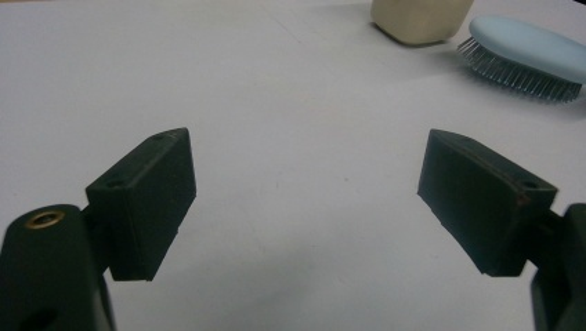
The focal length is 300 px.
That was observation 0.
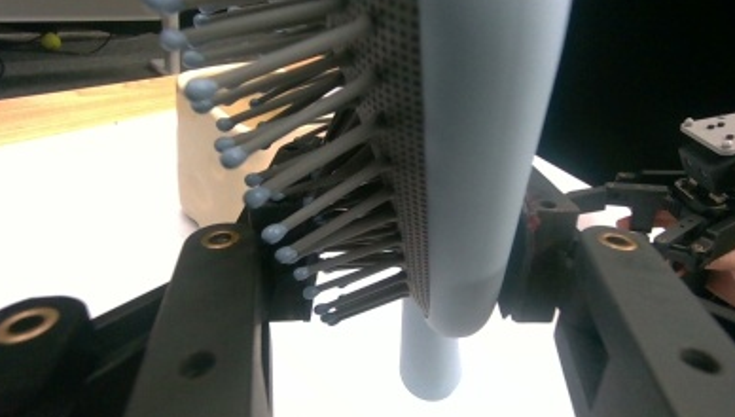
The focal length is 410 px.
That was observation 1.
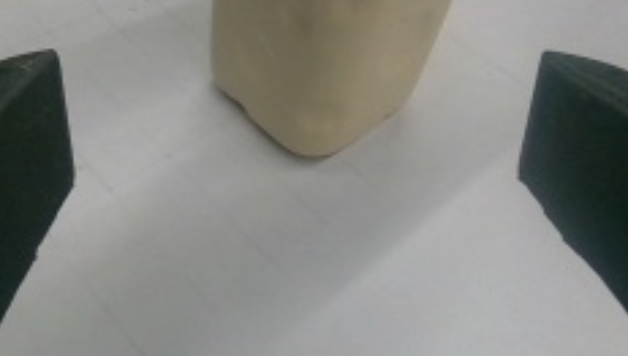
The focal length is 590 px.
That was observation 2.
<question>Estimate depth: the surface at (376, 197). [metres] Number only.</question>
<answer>0.263</answer>
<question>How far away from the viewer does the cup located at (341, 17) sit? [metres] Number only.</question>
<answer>0.199</answer>
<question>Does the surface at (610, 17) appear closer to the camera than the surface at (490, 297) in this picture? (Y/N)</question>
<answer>N</answer>
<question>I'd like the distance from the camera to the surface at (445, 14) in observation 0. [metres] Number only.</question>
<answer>0.292</answer>
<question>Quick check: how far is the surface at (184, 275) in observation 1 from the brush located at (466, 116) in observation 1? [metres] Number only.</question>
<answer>0.053</answer>
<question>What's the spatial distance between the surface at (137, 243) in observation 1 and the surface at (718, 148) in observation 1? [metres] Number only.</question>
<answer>0.426</answer>
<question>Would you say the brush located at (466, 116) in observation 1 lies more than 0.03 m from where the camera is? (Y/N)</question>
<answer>Y</answer>
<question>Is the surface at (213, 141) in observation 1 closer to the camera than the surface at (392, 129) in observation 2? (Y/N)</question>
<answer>Y</answer>
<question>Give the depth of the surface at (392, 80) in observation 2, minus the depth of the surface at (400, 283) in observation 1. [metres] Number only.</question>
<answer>0.157</answer>
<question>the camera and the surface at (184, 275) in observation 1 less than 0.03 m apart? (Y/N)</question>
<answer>N</answer>
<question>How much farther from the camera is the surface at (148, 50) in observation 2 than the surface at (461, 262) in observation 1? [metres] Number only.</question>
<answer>0.218</answer>
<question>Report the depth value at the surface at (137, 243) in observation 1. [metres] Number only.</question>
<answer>0.280</answer>
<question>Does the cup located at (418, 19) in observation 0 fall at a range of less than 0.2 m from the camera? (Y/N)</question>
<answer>N</answer>
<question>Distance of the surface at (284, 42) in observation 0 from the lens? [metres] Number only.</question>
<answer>0.294</answer>
